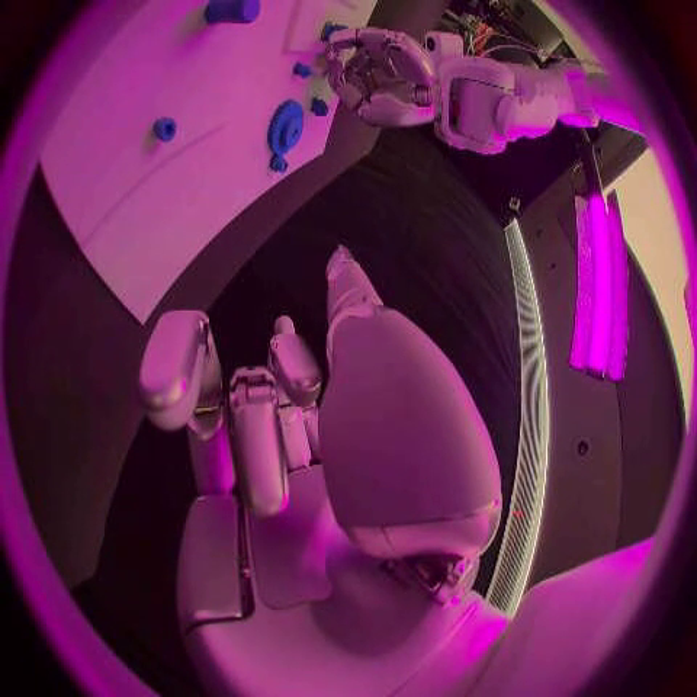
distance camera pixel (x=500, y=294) 124.4 centimetres
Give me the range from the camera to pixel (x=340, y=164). 48.3 centimetres
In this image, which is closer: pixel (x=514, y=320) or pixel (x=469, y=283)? Pixel (x=469, y=283)
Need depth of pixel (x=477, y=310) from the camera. 104.5 centimetres
